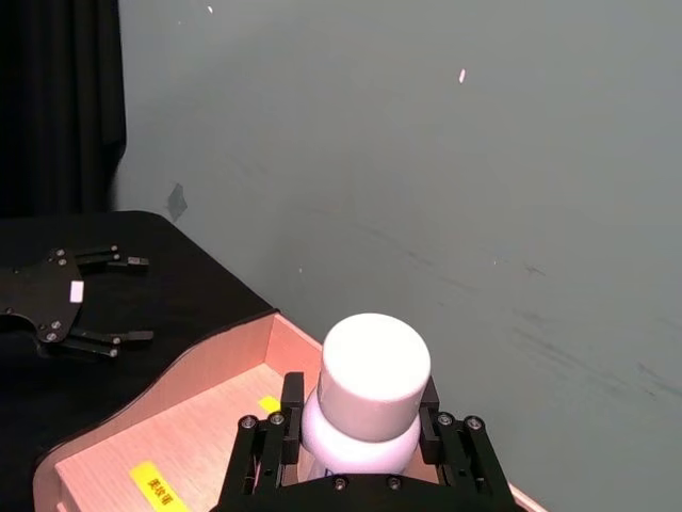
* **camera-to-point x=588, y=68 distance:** 13 inches.
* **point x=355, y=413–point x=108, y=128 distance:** 36 inches.
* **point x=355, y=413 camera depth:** 5 inches.
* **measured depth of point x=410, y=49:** 17 inches.
